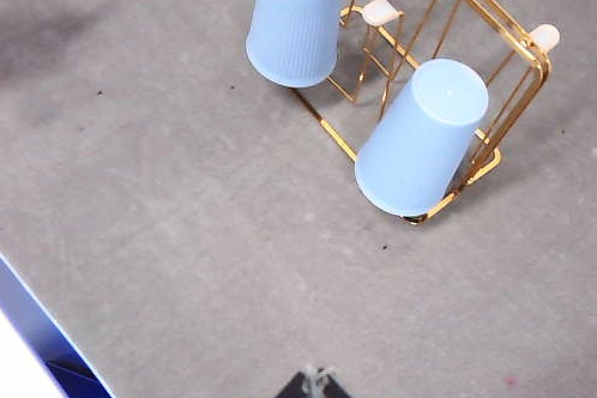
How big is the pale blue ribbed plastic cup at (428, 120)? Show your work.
Real size ≈ 12.5 cm
Opposite edges: (382, 209), (459, 62)
Size in the image = √((459 - 382)² + (209 - 62)²) = 166 px
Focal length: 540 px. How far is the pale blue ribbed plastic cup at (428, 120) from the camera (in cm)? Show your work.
Depth = focal length × real size / size in the image = 540 × 12.5 / 166 = 40.7 cm
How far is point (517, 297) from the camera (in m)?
0.492
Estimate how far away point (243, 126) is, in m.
0.511
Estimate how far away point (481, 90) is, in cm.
37.6
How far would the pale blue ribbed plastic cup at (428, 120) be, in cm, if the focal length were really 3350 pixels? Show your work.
Depth = focal length × real size / size in the image = 3350 × 12.5 / 166 = 252.3 cm
